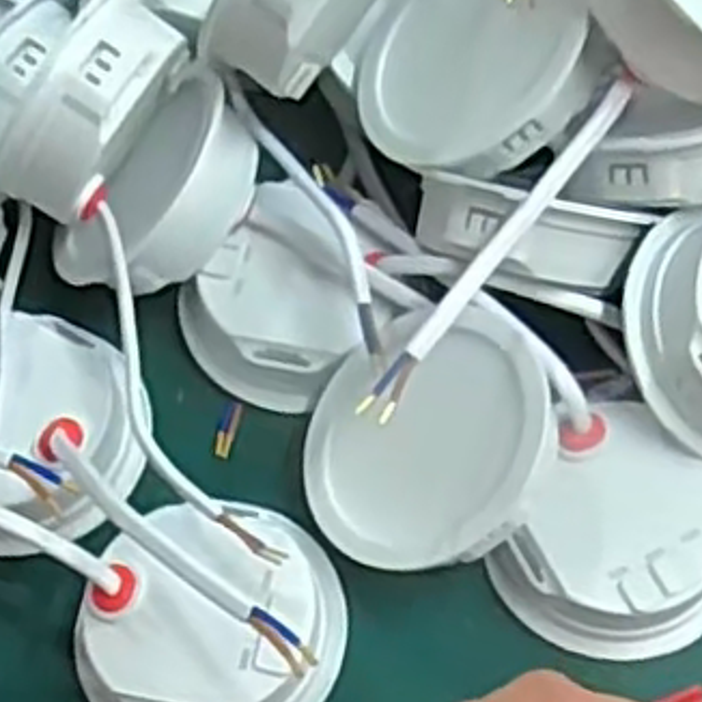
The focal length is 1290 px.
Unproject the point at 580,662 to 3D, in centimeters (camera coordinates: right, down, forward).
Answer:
(6.3, 8.5, 34.6)

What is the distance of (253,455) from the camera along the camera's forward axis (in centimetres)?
37.6

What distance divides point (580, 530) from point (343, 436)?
0.229 ft

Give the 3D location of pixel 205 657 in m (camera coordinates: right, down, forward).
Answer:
(-0.037, 0.078, 0.325)

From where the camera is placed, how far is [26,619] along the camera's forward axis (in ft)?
1.178

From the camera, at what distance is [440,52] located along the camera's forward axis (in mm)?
363

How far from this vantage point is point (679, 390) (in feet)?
1.101

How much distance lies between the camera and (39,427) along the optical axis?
35.7cm

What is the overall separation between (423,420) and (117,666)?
0.334 feet

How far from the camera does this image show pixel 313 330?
1.209 feet

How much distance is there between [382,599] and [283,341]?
78 mm

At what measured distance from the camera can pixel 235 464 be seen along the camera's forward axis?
375mm

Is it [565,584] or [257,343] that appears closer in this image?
[565,584]

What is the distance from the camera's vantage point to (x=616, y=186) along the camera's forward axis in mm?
347

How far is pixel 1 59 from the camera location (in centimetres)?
36.8

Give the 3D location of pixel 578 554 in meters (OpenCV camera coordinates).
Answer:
(0.059, 0.053, 0.333)

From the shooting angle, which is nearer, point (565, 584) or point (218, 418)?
point (565, 584)

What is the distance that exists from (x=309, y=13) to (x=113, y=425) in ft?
0.400

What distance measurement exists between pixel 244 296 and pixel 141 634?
3.96 inches

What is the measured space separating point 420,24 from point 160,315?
11.2 cm
